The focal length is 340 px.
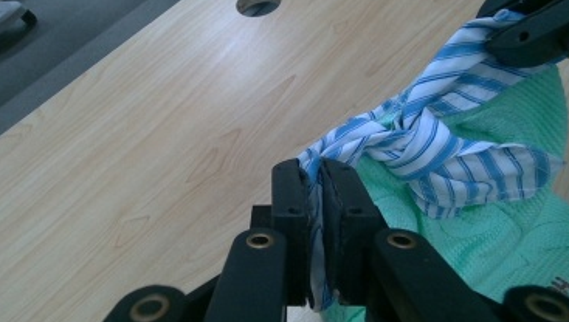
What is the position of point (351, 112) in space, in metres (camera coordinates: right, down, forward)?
(0.053, -0.039, 0.272)

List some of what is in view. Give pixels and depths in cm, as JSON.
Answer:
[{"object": "striped cloth", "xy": [444, 149], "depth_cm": 10.0}]

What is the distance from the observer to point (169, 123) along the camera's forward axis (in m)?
0.290

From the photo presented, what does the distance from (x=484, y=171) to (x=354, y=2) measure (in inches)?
11.07

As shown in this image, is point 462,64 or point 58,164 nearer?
point 462,64

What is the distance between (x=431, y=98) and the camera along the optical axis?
0.105 m

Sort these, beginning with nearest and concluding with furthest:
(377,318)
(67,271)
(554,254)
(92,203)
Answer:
(377,318) < (554,254) < (67,271) < (92,203)

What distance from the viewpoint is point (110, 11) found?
1301 millimetres

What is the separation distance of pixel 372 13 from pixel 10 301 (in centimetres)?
38.1

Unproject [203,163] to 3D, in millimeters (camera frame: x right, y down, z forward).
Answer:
(-64, 2, 265)

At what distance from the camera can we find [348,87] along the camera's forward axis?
0.286m

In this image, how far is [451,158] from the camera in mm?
104

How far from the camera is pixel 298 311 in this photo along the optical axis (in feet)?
0.664

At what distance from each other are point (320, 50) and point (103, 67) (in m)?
0.219

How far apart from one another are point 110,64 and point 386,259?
359mm

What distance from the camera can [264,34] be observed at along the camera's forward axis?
13.09 inches

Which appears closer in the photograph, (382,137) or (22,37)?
(382,137)

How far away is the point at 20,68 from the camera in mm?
1199
